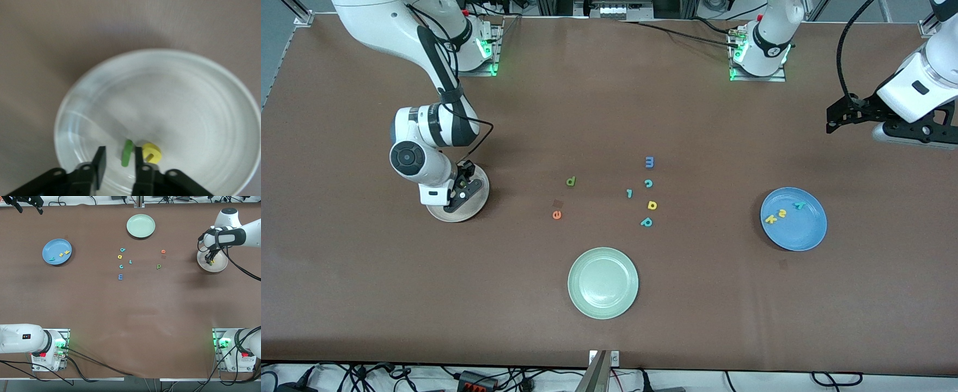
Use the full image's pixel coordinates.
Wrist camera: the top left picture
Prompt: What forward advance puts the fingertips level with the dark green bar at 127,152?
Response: ~0.009 m

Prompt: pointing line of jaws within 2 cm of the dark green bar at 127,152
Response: yes

